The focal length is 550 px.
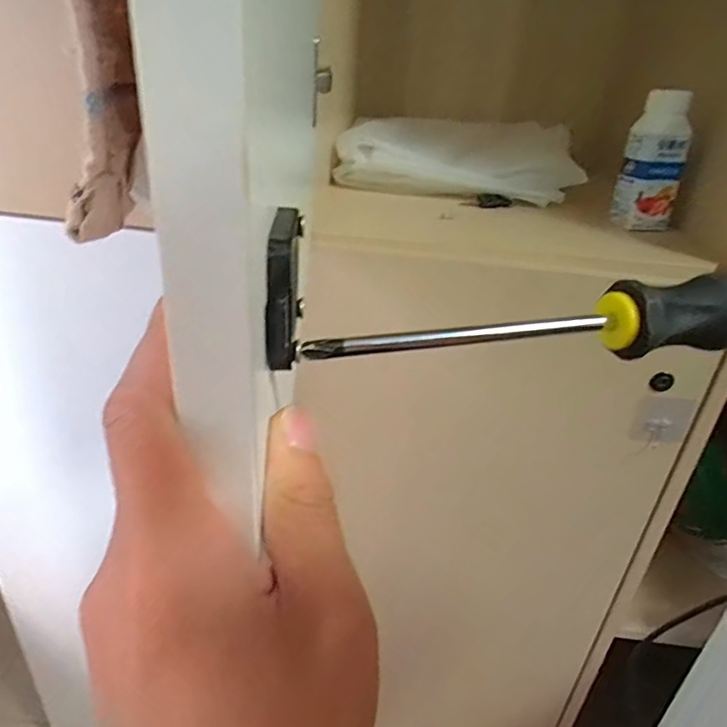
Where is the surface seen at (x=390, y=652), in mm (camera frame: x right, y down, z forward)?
(51, 537, 1032)

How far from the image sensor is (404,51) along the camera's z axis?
1.26m

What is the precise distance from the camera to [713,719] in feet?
2.31

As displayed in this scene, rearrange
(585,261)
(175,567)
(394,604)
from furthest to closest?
(394,604) > (585,261) > (175,567)

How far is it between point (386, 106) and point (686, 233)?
1048mm

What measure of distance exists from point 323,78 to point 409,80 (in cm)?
98.4

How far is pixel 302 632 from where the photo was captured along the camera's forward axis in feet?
0.41

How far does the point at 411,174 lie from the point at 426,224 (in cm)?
8.7

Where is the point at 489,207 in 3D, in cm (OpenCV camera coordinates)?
(14.7, -18.2, 64.8)

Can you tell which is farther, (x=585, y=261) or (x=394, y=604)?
(x=394, y=604)

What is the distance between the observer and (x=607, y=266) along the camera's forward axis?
1.715 feet

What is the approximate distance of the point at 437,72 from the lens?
124.1 cm

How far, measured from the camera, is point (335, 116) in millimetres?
725

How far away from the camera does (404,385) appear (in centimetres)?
73.2

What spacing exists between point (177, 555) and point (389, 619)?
1007 millimetres

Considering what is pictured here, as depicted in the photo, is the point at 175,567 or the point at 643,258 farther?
the point at 643,258

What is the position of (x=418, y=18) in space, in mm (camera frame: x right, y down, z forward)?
(114, -718, 1156)

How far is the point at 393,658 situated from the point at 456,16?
1.21m

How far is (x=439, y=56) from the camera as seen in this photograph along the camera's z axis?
1197mm

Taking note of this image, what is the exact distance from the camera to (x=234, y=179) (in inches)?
3.74

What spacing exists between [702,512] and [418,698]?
61.8 cm

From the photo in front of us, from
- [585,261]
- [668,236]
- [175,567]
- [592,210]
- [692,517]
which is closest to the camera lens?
[175,567]
